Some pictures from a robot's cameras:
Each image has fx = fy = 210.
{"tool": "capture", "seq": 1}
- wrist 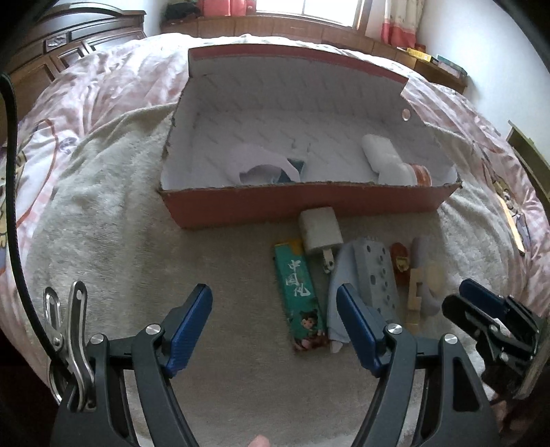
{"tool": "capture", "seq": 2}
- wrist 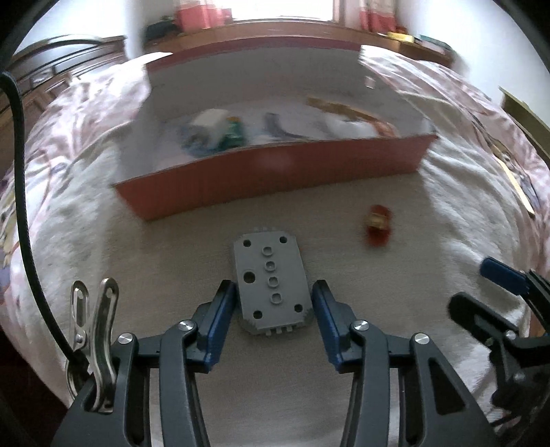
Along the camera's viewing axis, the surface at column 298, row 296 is 12 centimetres out.
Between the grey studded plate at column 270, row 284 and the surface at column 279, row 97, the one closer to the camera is the grey studded plate at column 270, row 284.
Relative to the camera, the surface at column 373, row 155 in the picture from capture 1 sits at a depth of 20 centimetres.
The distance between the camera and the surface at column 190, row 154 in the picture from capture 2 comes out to 17 centimetres.
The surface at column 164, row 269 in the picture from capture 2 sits 13 centimetres from the camera.
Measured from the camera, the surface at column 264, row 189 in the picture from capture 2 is 16 centimetres away.
